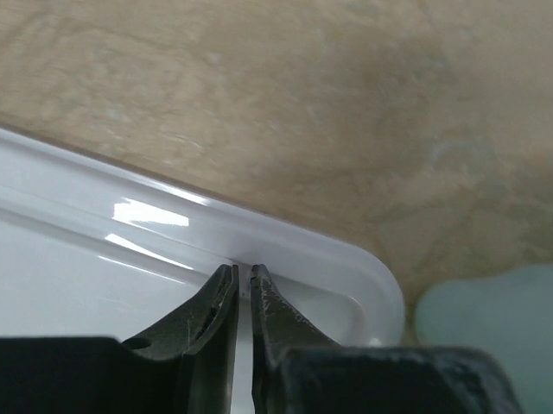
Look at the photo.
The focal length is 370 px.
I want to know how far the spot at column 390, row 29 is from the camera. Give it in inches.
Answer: 6.3in from the camera.
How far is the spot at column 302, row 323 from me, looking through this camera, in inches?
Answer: The camera is 3.4in from the spot at column 302, row 323.
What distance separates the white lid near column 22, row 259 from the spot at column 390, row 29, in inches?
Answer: Estimated: 7.4in.
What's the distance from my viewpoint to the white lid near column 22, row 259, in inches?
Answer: 6.1in or so.
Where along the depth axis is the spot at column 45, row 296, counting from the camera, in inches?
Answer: Maybe 6.2in.
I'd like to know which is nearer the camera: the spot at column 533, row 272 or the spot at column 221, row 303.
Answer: It looks like the spot at column 221, row 303 is nearer.
